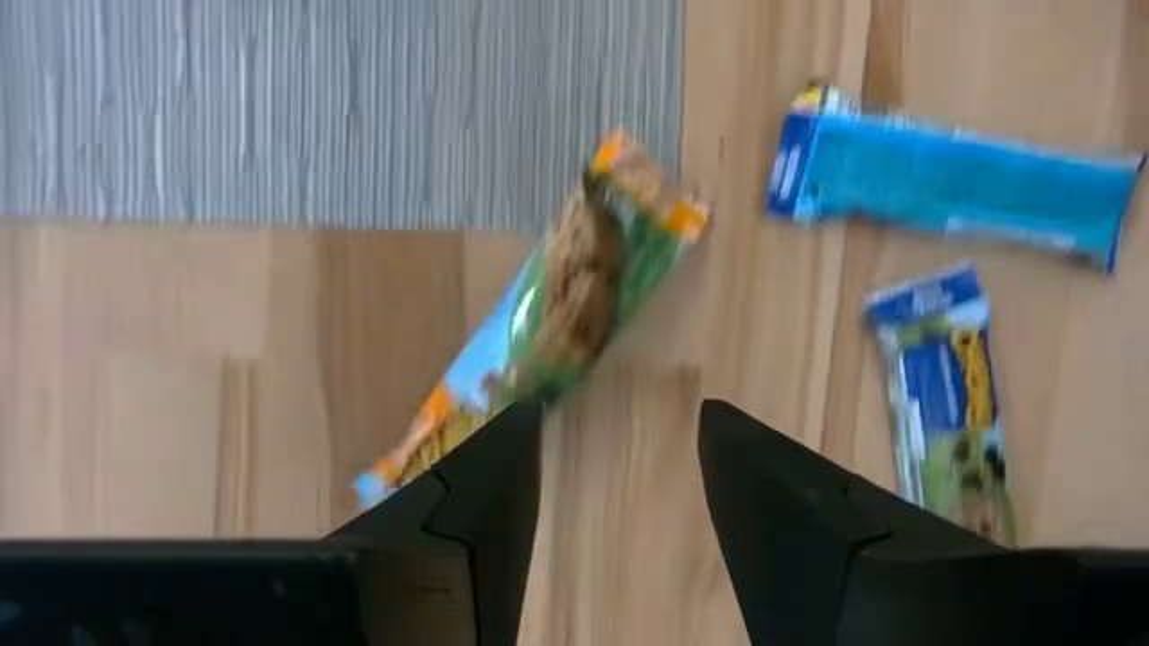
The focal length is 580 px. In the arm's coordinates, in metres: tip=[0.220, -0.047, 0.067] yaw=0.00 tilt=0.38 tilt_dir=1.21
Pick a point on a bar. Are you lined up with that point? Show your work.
Bar: at (537, 323)
Spot straight below the gripper: (580, 391)
Offset right in the picture ≈ -0.014 m
Offset up in the picture ≈ 0.021 m
Picture right, in the arm's axes = (cos(yaw), sin(yaw)) = (cos(0.00), sin(0.00)) = (1.000, 0.000)
Picture up, in the arm's axes = (-sin(yaw), cos(yaw)) = (0.000, 1.000)
Move = offset right * picture right + offset up * picture up = -0.014 * (1.000, 0.000) + 0.021 * (0.000, 1.000) = (-0.014, 0.021) m
Goal = tip + move = (0.220, -0.047) + (-0.014, 0.021) = (0.206, -0.026) m
Length of the move = sqrt((-0.014)^2 + 0.021^2) = 0.025 m
Lined up (within 0.02 m)? 0.025 >= 0.02, so no
